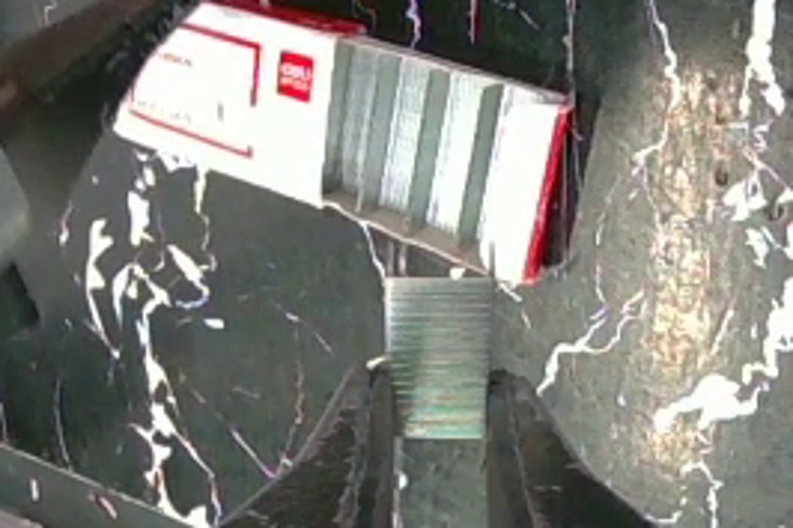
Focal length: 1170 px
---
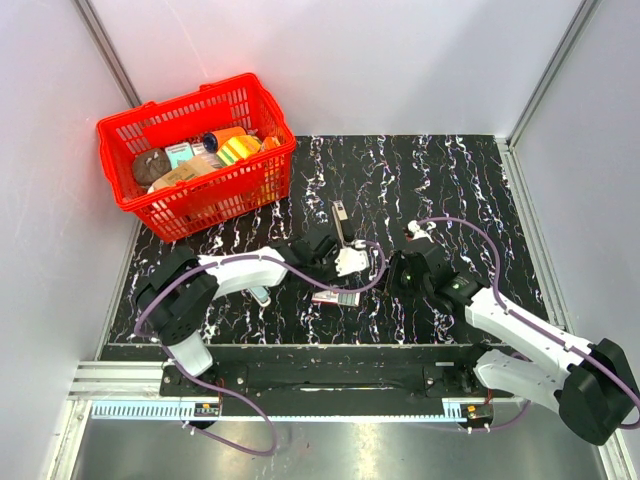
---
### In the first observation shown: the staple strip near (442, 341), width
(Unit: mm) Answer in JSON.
{"result_mm": 12}

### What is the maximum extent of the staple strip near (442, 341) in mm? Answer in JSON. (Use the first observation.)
{"result_mm": 21}

